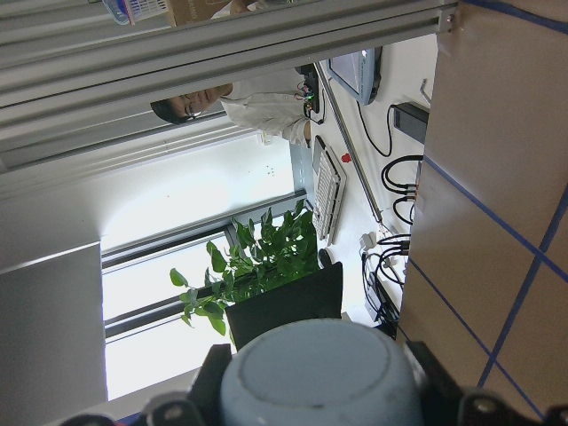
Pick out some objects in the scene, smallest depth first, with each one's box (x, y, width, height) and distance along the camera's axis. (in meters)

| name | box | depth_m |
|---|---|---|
| black power adapter | [392, 102, 37, 42] | 0.755 |
| blue gray electronic device | [327, 47, 55, 58] | 0.875 |
| metal rod | [314, 62, 69, 162] | 1.028 |
| black monitor | [225, 262, 118, 88] | 1.086 |
| white keyboard | [312, 152, 28, 88] | 1.301 |

